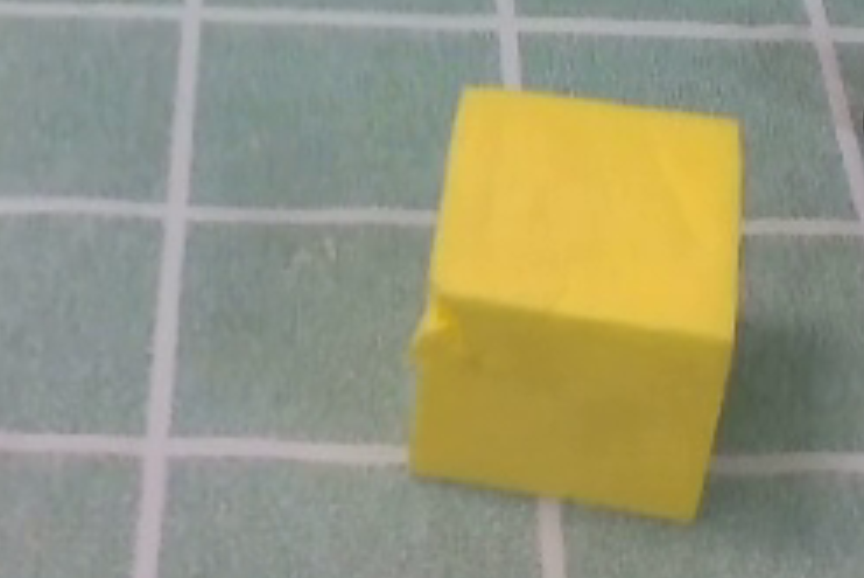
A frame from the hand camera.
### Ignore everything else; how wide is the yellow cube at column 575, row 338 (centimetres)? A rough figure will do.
I'd put it at 3 cm.

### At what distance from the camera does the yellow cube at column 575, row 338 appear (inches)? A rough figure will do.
Close to 9 in.

